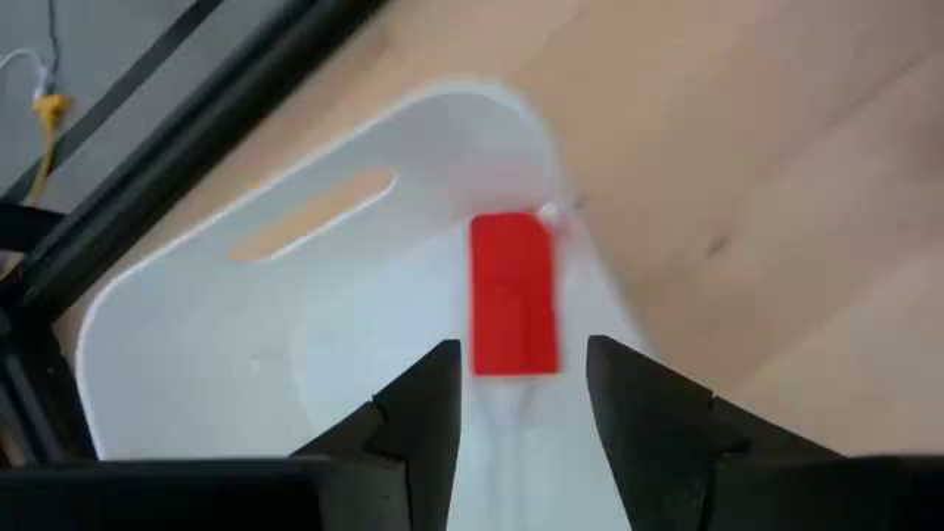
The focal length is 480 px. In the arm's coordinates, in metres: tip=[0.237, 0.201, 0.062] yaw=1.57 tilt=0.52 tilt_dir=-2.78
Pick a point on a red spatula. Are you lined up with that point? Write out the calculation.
Red spatula: at (515, 292)
Where the gripper would land: (541, 347)
Error right in the picture ≈ -0.009 m
Error up in the picture ≈ 0.021 m
Picture right, in the arm's axes = (cos(yaw), sin(yaw)) = (cos(1.57), sin(1.57)) = (0.001, 1.000)
Picture up, in the arm's axes = (-sin(yaw), cos(yaw)) = (-1.000, 0.001)
Move = error right * picture right + error up * picture up = -0.009 * (0.001, 1.000) + 0.021 * (-1.000, 0.001) = (-0.021, -0.009) m
New position = tip + move = (0.237, 0.201) + (-0.021, -0.009) = (0.216, 0.192) m
Distance to move = sqrt((-0.021)^2 + (-0.009)^2) = 0.023 m
Lined up (within 0.02 m)? 0.023 >= 0.02, so no
